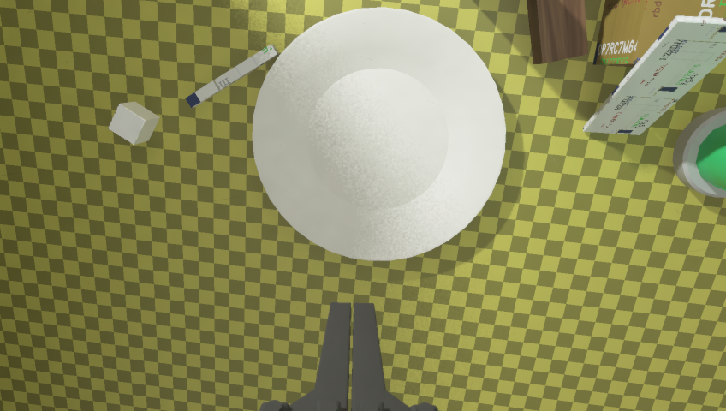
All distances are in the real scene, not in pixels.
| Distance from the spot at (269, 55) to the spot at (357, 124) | 0.114 m |
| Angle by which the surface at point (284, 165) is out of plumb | 72° |
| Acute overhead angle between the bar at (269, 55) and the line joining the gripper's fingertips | 31° |
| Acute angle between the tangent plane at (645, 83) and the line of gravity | 38° |
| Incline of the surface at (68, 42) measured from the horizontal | 0° |
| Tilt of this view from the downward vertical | 17° |
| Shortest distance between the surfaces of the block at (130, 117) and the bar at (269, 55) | 0.041 m |
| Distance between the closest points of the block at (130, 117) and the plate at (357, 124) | 0.110 m |
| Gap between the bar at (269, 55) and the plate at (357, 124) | 0.013 m |
